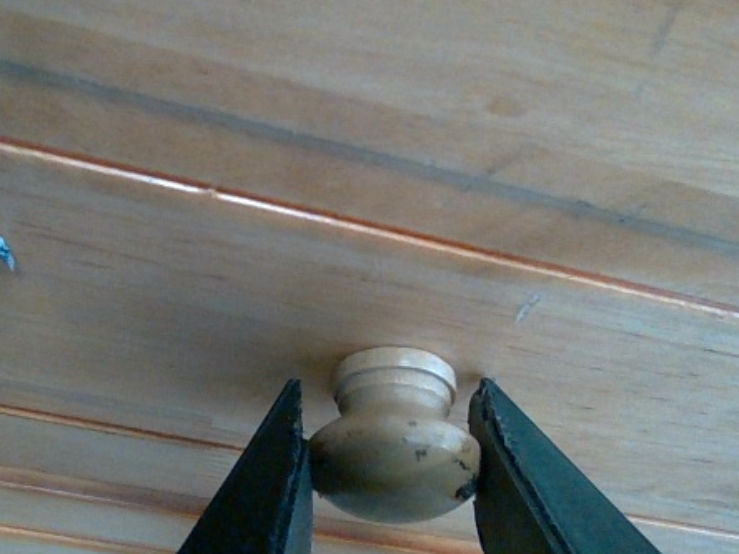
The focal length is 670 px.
Operator: The round pale knob width?
Robot: 2.0 cm
